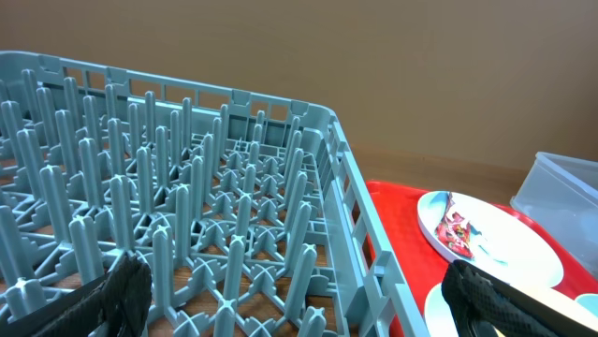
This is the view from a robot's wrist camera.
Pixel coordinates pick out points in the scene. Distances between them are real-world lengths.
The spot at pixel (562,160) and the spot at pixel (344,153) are 41.4 centimetres apart.
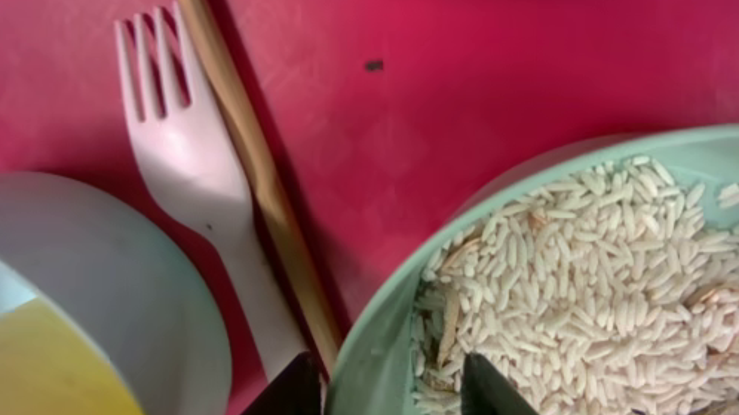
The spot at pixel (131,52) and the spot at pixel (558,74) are 9.8 centimetres apart.
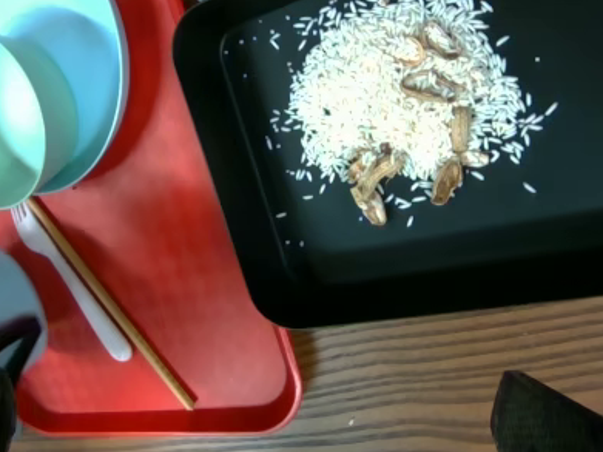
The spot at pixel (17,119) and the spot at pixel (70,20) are 8.8 centimetres apart.
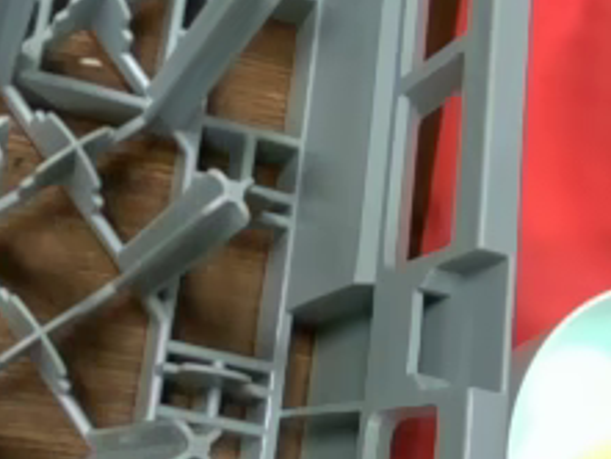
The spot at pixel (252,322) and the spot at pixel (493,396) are 10.3 centimetres apart.
